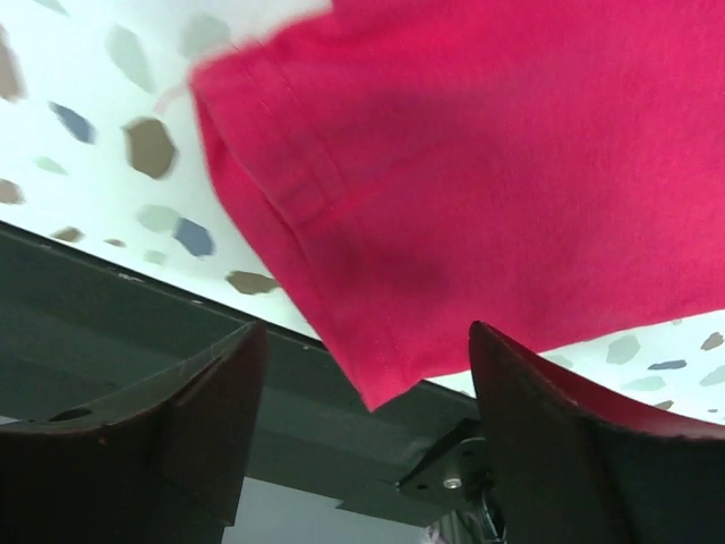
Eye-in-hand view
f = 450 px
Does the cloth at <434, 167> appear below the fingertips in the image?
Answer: No.
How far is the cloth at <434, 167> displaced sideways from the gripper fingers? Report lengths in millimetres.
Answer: Right 20 millimetres.
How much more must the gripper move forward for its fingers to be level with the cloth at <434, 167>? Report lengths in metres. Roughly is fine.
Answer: ~0.03 metres.
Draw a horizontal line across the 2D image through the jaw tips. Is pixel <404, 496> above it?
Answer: No.
